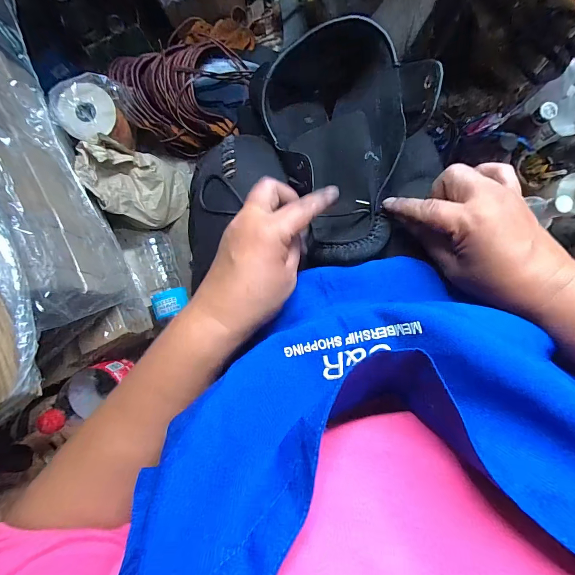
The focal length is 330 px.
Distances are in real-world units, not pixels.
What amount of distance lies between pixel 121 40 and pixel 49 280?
56.8cm

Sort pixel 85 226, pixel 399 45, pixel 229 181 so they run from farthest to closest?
1. pixel 85 226
2. pixel 399 45
3. pixel 229 181

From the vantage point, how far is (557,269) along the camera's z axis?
23.3 centimetres

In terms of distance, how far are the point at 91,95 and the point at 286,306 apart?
59.9cm

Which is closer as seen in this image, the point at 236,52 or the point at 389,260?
the point at 389,260

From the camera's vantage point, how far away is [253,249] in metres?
0.24

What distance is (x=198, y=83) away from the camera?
67.7 cm

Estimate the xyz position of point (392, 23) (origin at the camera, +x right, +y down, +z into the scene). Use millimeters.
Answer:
(124, -312, 396)

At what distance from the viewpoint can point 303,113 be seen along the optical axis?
1.217 feet

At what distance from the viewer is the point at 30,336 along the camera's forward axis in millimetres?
337

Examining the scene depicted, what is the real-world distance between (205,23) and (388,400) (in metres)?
0.81

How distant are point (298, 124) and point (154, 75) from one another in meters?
0.46

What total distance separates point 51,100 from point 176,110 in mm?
214

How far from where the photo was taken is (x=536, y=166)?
618 mm

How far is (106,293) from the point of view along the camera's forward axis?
497mm

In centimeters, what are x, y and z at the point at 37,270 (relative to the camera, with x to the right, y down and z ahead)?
(-27.7, -1.9, 37.2)

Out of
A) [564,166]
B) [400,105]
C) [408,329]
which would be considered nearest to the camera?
[408,329]

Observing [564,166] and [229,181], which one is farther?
[564,166]

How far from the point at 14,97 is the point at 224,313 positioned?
502 mm

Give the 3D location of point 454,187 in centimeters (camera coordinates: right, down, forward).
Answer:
(12.8, -7.7, 25.6)

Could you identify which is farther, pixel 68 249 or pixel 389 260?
pixel 68 249

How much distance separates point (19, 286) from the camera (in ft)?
1.12

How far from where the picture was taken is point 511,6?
16.27 inches
